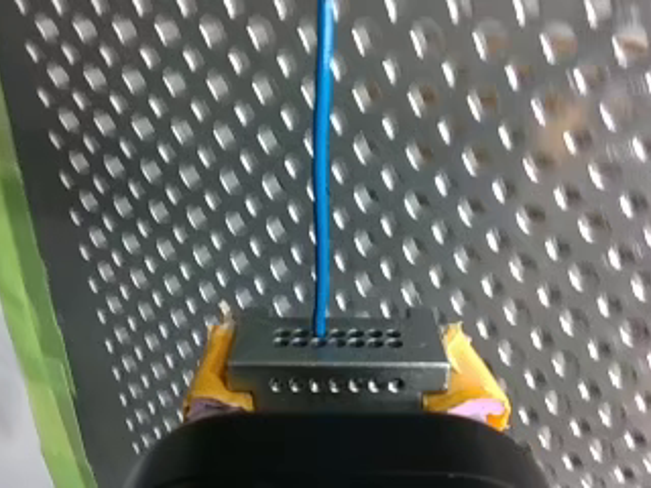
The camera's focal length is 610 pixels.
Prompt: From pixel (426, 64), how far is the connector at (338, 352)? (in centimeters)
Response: 11.7 cm

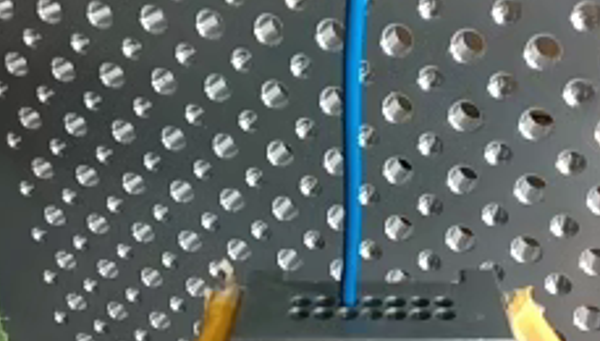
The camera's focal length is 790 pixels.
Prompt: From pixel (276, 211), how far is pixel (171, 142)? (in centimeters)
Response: 4.3 cm

